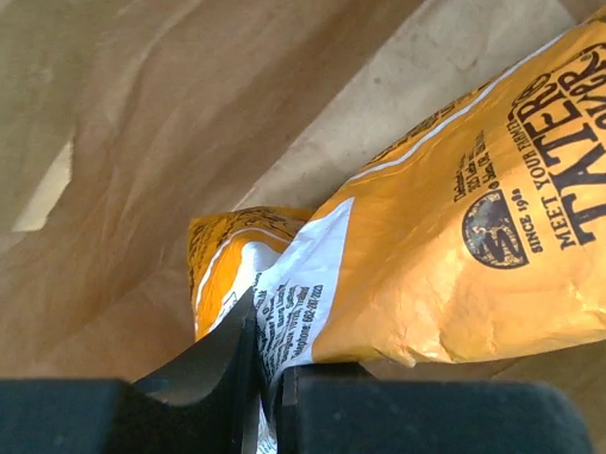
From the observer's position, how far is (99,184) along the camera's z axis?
22.1cm

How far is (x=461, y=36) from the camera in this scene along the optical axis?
331 millimetres

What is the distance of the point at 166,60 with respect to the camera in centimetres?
20.4

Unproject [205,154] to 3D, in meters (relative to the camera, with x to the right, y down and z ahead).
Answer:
(-0.063, -0.047, 0.303)

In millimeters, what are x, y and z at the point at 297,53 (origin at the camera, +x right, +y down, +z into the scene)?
(-4, -104, 282)

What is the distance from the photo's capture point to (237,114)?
0.30 m

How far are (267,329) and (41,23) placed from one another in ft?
0.38

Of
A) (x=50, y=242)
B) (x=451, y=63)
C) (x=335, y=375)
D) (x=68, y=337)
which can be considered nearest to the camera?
(x=335, y=375)

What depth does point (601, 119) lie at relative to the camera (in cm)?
8.3

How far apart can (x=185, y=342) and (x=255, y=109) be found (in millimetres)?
157

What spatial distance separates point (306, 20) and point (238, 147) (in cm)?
10.5

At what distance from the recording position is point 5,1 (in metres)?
0.13

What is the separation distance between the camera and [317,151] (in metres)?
0.37

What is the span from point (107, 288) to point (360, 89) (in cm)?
22.6

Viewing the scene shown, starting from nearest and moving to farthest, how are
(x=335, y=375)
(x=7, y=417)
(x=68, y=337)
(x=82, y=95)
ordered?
(x=7, y=417) < (x=335, y=375) < (x=82, y=95) < (x=68, y=337)

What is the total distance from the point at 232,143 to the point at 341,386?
299mm

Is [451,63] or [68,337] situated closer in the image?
[68,337]

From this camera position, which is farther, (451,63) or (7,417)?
(451,63)

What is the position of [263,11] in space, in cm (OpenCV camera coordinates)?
(-1.9, -10.2, 22.2)

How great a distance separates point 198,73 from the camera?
0.756 feet

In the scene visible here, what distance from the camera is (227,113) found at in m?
0.29

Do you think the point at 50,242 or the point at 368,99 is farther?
the point at 368,99
